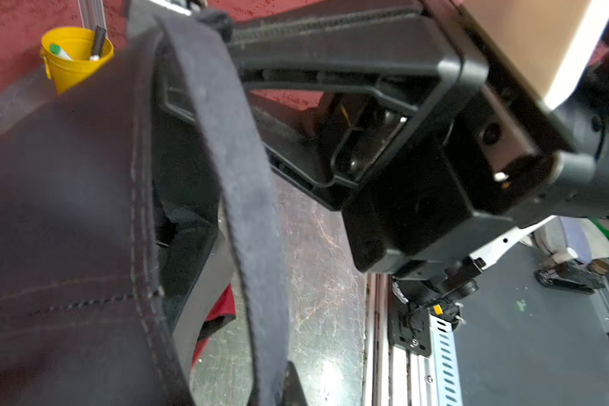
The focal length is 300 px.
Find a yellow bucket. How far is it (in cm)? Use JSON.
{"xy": [74, 39], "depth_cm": 49.3}
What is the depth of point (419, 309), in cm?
49.3
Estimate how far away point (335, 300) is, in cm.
48.4
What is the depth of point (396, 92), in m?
0.085
